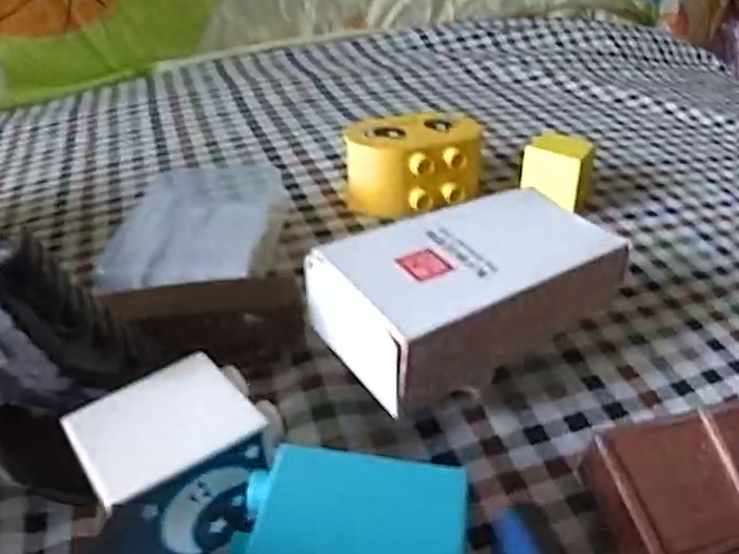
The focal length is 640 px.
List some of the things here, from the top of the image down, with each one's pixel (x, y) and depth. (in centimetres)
1. yellow toy block: [558, 166], 24.7 cm
2. yellow toy block: [398, 166], 25.0 cm
3. clear plastic case: [190, 225], 22.1 cm
4. white cardboard box: [422, 309], 13.9 cm

